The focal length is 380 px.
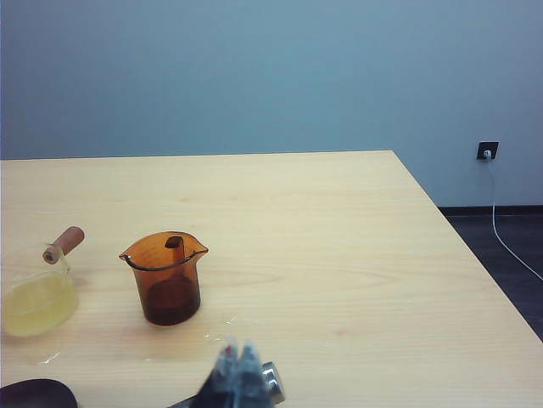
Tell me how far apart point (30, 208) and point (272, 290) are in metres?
0.390

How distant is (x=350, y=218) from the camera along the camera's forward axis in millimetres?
491

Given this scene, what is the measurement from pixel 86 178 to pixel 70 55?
128.1 centimetres

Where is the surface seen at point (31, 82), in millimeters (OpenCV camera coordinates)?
(-1060, -523, 1678)

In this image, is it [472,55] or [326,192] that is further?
[472,55]

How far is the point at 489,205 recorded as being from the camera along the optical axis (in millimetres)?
2098

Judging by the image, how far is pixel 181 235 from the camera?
1.141 feet

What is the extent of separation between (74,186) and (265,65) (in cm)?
125.7

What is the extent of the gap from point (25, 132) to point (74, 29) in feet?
1.752

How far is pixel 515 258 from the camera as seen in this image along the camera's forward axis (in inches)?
71.73

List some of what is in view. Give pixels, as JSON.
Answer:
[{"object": "amber beaker", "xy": [167, 275]}]

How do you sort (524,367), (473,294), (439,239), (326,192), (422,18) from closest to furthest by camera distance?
(524,367), (473,294), (439,239), (326,192), (422,18)

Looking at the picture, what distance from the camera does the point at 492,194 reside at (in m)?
2.066

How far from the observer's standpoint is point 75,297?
1.166ft

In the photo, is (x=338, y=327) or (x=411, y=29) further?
(x=411, y=29)

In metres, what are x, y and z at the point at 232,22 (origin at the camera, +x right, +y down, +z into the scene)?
(-0.184, -0.747, 1.609)

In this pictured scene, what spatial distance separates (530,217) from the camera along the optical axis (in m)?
2.170

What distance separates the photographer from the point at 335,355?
298 mm
